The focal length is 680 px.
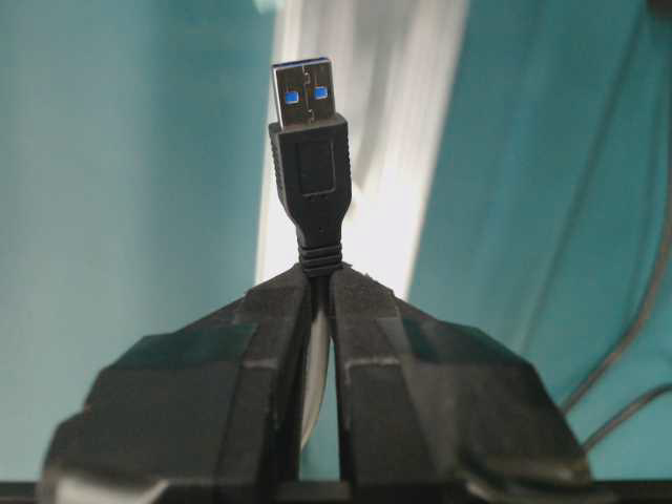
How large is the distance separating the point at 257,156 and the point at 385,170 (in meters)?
0.053

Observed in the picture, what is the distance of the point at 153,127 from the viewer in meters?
0.253

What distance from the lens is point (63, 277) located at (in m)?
0.276

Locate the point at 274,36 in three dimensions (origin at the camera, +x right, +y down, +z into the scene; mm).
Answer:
(-21, -82, 246)

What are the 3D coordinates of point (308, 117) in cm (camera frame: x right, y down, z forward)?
(-0.5, -3.1, 14.6)

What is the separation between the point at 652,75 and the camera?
0.289 metres

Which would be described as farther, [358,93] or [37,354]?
[37,354]

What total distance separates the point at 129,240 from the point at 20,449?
0.121 m

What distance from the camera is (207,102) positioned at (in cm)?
25.3

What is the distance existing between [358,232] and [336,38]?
84mm

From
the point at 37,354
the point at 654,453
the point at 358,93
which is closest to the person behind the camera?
the point at 358,93

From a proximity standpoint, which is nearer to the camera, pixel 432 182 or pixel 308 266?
pixel 308 266

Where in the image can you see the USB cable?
(310, 169)

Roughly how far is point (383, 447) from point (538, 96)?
245 mm

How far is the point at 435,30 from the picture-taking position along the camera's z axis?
0.251 meters

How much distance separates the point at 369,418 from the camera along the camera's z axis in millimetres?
73

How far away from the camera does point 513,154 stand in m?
0.294

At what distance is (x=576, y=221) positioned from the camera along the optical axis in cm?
32.0
